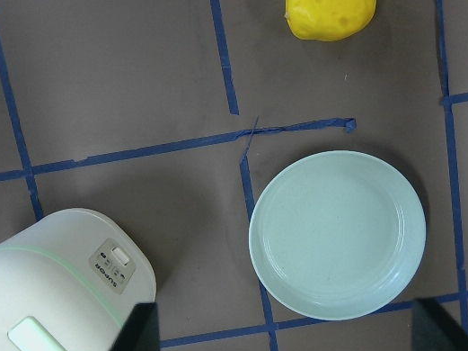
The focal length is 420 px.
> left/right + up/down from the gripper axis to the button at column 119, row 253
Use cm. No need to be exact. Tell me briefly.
You'd move 14 cm left and 6 cm down.
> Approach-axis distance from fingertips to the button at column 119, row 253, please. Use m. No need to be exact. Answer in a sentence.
Counting only the direction the gripper points, the button at column 119, row 253 is ahead of the jaw tips by 0.25 m.
